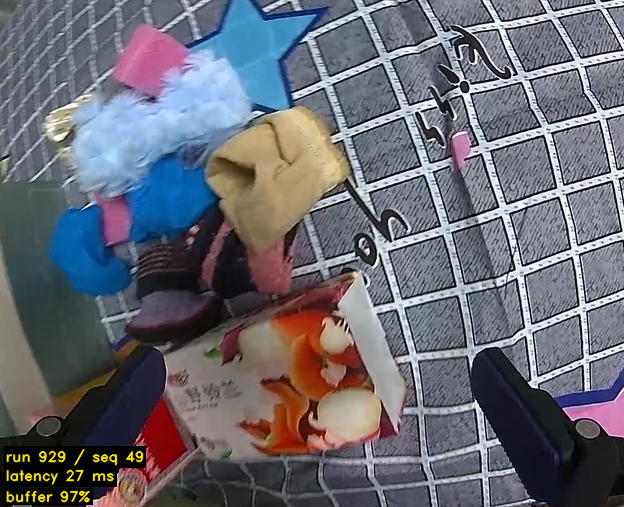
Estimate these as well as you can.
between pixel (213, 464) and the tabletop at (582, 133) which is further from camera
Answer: pixel (213, 464)
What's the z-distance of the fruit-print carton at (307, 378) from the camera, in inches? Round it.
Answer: 8
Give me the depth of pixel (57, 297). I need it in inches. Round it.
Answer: 12
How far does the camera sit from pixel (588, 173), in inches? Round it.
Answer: 7
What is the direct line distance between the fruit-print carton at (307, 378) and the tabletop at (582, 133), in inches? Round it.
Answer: 9
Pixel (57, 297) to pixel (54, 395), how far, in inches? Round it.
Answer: 4
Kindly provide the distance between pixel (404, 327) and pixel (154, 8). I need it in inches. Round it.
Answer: 14
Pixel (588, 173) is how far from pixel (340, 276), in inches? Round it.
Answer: 7
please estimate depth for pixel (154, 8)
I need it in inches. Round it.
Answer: 10
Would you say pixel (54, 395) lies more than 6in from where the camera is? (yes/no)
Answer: Yes.
